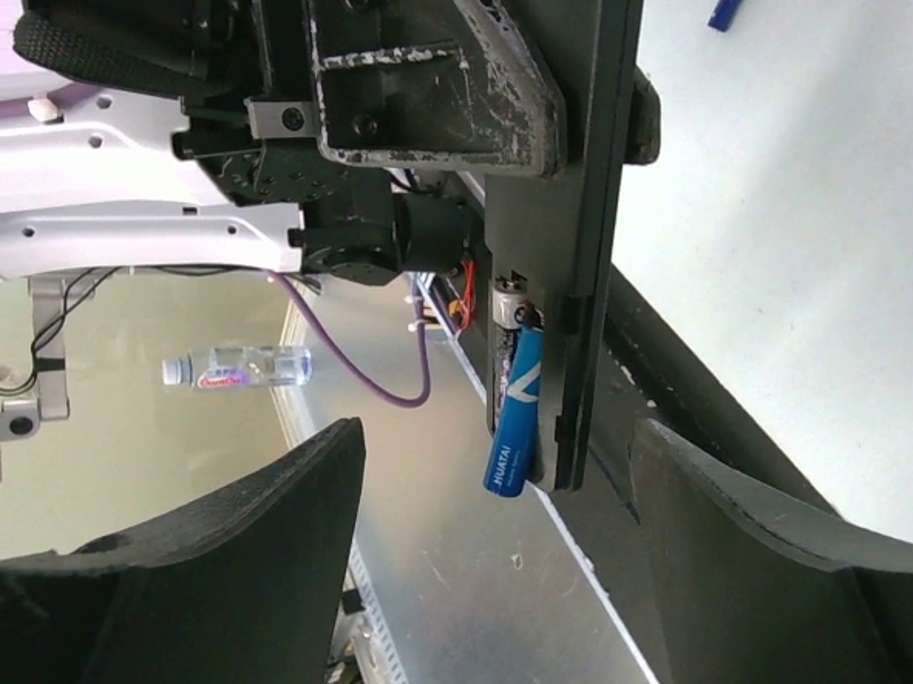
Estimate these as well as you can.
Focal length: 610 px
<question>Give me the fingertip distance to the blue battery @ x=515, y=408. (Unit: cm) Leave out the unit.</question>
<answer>0.9</answer>
